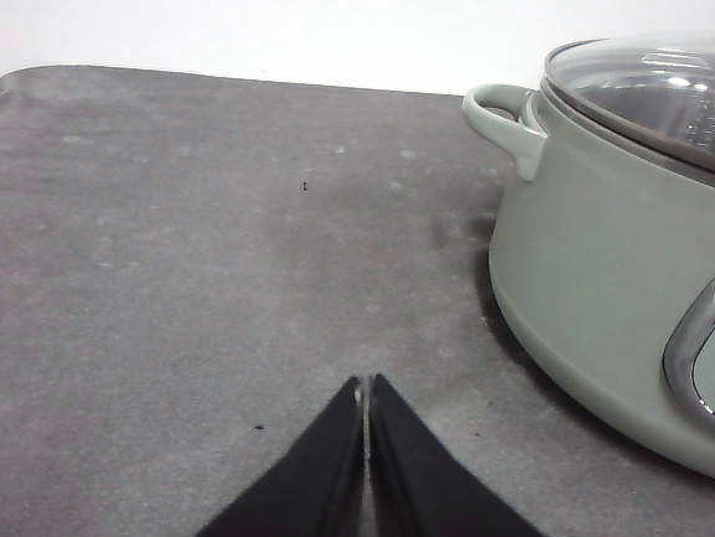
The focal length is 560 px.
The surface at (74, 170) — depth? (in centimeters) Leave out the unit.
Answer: 46.2
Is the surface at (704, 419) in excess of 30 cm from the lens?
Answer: No.
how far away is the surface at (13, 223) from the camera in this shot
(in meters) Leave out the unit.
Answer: 0.390
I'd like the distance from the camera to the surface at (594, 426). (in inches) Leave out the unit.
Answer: 10.8
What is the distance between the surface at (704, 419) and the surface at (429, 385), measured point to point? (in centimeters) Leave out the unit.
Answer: 12.3
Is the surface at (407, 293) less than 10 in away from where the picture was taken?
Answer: No.
